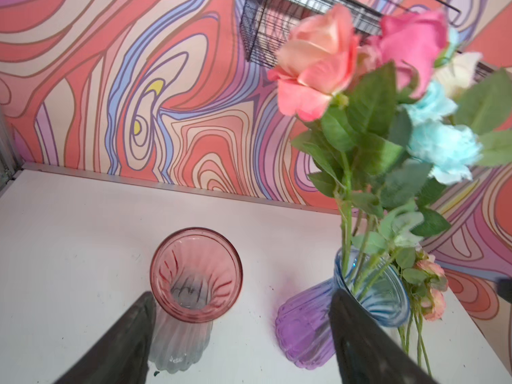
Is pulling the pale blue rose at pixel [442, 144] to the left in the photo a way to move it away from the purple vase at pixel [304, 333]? No.
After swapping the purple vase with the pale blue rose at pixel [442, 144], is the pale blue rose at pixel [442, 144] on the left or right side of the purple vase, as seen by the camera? Left.
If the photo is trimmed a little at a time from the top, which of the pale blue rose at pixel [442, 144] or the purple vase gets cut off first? The pale blue rose.
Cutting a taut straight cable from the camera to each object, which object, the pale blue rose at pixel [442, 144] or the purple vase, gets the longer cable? The purple vase.
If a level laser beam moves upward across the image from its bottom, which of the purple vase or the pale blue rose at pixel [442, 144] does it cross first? The purple vase.
